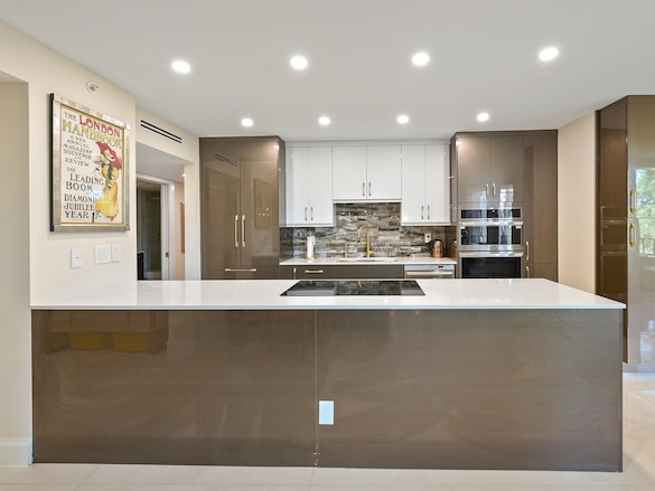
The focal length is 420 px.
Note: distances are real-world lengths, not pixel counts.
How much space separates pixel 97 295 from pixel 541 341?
8.27ft

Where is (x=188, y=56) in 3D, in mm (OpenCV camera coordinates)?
(-854, -1164, 2590)

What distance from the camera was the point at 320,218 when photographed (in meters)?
5.03

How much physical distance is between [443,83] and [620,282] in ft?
7.37

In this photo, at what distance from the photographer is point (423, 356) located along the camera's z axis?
7.10 ft

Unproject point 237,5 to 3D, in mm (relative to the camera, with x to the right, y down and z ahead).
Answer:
(-427, -1149, 2009)

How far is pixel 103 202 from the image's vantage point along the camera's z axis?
277cm

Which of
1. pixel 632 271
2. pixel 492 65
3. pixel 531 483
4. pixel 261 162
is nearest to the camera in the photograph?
pixel 531 483

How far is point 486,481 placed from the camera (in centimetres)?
207

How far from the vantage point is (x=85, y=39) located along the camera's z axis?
234 centimetres

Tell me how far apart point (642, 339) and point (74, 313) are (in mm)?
4217

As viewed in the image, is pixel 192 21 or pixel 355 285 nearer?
pixel 192 21

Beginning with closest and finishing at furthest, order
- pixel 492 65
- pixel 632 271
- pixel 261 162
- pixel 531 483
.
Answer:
pixel 531 483
pixel 492 65
pixel 632 271
pixel 261 162

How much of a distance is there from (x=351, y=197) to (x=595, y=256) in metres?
2.54

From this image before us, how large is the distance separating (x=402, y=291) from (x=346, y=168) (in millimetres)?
2713

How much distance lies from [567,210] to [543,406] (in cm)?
280

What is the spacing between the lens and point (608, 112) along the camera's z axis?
143 inches

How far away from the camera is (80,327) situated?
2.26 m

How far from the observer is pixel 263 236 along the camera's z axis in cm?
475

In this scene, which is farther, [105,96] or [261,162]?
[261,162]

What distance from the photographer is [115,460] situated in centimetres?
226

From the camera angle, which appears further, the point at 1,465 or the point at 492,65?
the point at 492,65

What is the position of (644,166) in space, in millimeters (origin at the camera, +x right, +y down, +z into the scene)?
(2582, -647, 3404)
